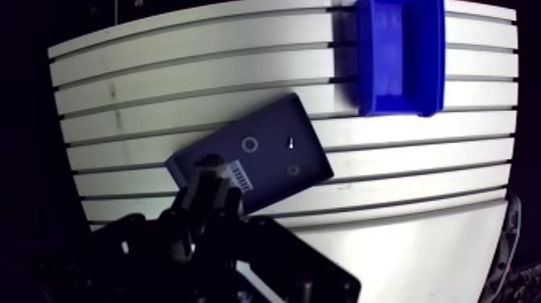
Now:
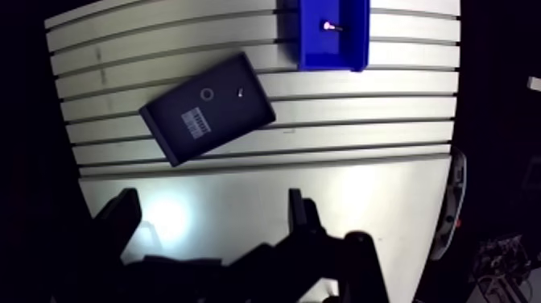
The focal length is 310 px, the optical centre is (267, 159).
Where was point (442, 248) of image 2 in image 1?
[491, 296]
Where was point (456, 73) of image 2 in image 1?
[514, 112]
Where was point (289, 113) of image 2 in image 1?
[345, 166]
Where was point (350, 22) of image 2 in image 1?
[415, 58]
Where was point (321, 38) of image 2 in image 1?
[386, 78]
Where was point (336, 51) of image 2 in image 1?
[401, 93]
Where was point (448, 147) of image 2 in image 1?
[504, 191]
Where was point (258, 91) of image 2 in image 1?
[314, 142]
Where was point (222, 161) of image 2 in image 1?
hidden
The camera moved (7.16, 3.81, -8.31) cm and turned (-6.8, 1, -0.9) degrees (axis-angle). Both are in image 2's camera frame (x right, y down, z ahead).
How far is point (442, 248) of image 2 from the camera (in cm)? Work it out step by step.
Match in image 1: (491, 296)
Lens distortion: too large to triangulate
Estimated depth ≈ 64.4 cm
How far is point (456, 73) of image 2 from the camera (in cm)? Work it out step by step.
Match in image 1: (514, 112)
Lens distortion: too large to triangulate
Estimated depth ≈ 49.4 cm
